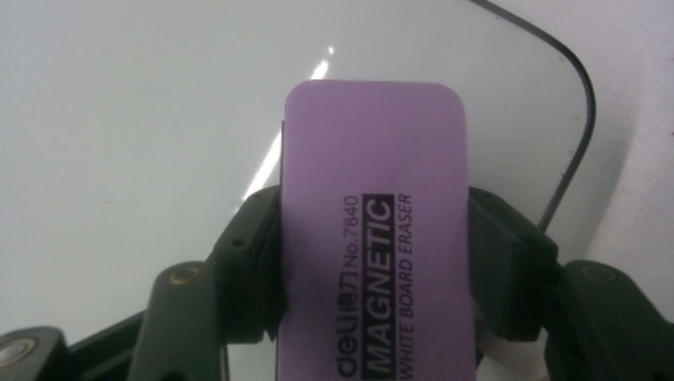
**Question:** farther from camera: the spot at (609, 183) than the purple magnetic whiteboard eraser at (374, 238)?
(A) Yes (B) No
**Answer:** (A) Yes

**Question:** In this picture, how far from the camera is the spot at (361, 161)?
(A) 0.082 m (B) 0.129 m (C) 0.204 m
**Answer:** (A) 0.082 m

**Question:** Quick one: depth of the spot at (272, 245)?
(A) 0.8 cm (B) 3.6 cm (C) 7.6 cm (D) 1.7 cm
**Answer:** (C) 7.6 cm

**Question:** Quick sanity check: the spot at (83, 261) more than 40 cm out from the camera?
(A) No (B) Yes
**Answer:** (A) No

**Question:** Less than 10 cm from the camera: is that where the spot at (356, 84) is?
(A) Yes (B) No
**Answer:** (A) Yes

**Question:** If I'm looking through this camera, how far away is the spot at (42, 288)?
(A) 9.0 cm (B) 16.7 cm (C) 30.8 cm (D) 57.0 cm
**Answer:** (B) 16.7 cm

